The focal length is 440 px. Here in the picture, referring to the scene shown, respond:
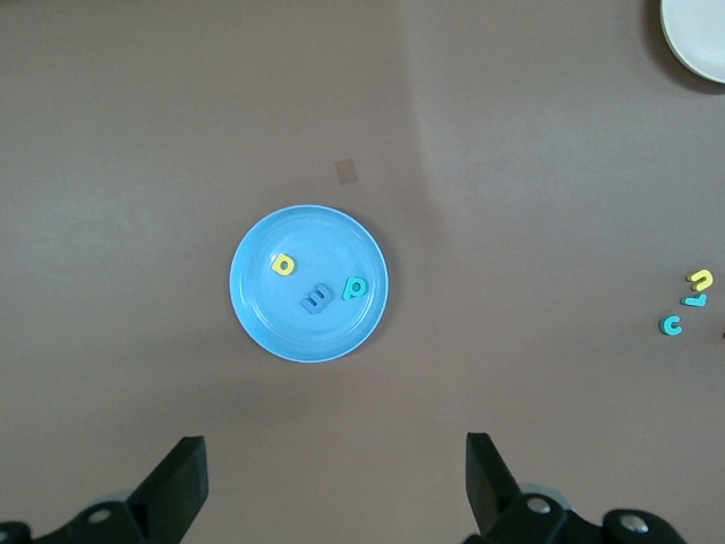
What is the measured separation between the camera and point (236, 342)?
22.80 inches

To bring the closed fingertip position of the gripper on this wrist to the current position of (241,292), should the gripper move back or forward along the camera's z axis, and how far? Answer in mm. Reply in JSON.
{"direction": "forward", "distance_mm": 392}

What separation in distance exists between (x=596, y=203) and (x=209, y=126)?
1.644 ft

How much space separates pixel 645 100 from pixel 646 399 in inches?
15.09

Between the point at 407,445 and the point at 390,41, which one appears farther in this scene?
the point at 407,445

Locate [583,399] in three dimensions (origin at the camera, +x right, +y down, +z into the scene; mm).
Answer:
(288, 162, 576)

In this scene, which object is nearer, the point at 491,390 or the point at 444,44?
the point at 444,44

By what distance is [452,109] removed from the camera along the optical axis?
54.6cm

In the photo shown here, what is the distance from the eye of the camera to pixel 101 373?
58.7 centimetres

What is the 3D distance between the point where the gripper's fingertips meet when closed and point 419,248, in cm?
41.9

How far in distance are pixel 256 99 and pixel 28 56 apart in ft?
0.959

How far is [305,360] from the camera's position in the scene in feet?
1.826

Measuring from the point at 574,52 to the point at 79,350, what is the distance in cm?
74.5

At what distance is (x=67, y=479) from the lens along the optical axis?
0.601 meters

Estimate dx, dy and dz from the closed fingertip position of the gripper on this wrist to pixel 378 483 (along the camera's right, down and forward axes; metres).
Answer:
(0.028, 0.217, 0.428)

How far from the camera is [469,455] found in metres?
0.144

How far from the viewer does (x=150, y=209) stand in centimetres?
56.6

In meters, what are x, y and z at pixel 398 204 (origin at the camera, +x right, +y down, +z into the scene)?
(0.041, -0.092, 0.559)

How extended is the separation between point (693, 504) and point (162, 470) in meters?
0.723

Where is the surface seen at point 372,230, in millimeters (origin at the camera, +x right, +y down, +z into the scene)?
(8, -59, 563)

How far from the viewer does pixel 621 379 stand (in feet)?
1.879

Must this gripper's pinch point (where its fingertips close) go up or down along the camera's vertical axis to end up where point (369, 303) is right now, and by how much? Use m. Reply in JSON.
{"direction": "up", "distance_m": 0.029}

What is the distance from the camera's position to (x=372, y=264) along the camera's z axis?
0.557m

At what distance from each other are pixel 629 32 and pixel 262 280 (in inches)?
21.59
